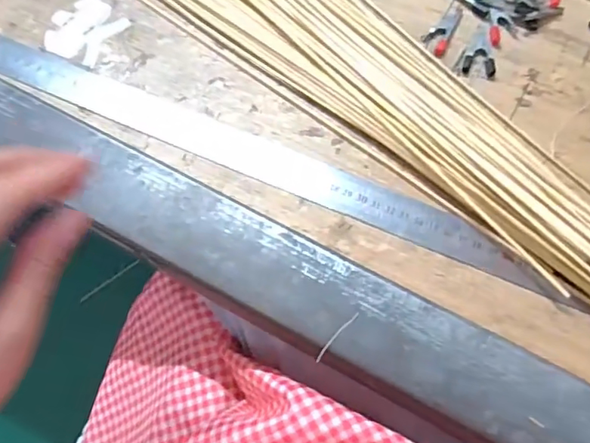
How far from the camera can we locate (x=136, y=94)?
0.392 m

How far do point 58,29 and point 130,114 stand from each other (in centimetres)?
9.7

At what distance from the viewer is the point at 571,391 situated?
29.8 cm

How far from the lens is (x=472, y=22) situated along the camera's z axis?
15.91 inches

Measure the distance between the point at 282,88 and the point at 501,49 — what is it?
168 mm

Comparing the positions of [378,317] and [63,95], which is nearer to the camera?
[378,317]

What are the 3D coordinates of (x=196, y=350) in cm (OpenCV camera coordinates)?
(-7.8, 10.2, 43.0)

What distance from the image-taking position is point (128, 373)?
48.1 centimetres

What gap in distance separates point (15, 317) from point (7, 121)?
0.668ft

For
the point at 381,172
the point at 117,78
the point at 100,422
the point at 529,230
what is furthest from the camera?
the point at 100,422

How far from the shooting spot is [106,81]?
396 millimetres

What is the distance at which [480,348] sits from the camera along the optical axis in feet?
1.020

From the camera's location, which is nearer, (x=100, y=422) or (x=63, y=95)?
(x=63, y=95)

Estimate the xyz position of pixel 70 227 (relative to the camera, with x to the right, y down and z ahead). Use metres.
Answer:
(-0.098, 0.002, 0.239)

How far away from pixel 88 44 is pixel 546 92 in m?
0.341

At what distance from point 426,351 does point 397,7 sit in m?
0.263

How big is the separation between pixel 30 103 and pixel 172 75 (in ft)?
0.327

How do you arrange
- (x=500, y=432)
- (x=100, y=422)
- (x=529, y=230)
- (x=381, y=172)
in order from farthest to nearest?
1. (x=100, y=422)
2. (x=381, y=172)
3. (x=529, y=230)
4. (x=500, y=432)

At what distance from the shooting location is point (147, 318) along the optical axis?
1.550 feet

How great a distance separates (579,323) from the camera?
0.316 metres

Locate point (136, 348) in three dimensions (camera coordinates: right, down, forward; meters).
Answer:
(-0.139, 0.112, 0.477)

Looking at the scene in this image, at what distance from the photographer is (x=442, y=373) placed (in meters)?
0.305

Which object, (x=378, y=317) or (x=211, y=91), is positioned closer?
(x=378, y=317)
